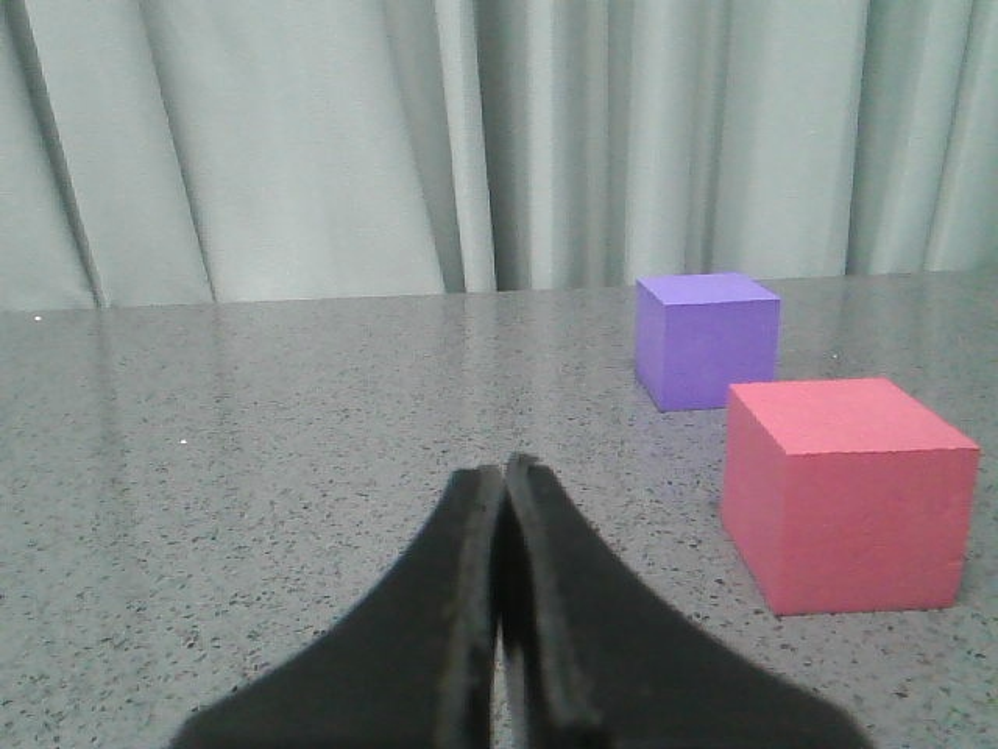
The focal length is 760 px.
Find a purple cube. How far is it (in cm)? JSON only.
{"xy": [708, 328], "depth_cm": 39.4}
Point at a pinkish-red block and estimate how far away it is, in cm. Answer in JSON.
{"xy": [850, 482], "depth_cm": 23.6}
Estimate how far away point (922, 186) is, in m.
0.656
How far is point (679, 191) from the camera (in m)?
0.649
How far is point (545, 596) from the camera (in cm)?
7.6
